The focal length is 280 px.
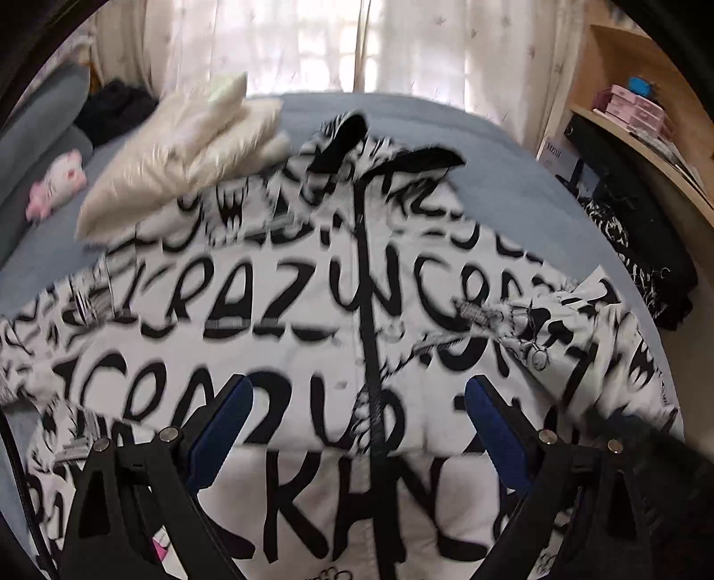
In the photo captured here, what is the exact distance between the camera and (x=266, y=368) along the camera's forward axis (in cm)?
20.6

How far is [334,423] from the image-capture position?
0.608 feet

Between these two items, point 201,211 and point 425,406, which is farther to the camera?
point 201,211

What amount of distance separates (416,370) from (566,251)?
34.6 centimetres

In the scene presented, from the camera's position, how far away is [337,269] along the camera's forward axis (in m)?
0.28

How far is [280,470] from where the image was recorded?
15.5 centimetres

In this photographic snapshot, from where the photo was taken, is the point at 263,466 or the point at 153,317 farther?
the point at 153,317

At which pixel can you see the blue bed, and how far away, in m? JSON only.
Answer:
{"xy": [500, 170], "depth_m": 0.491}

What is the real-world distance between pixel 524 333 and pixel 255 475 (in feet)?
0.82

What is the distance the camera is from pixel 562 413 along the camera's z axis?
178 mm

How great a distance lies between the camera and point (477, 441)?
18.1 centimetres

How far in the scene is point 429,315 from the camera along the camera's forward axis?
0.830 feet

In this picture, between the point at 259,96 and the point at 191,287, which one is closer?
the point at 191,287

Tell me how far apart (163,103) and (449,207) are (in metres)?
0.50

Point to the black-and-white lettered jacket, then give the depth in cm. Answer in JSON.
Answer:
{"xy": [313, 321], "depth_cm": 23.8}

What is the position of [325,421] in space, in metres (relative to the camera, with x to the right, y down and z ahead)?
(-0.021, 0.086, 0.185)

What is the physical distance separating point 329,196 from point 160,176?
20.7cm

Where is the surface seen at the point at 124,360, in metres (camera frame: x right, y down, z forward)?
(-0.211, 0.053, 0.181)

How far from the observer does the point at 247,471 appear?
0.494ft
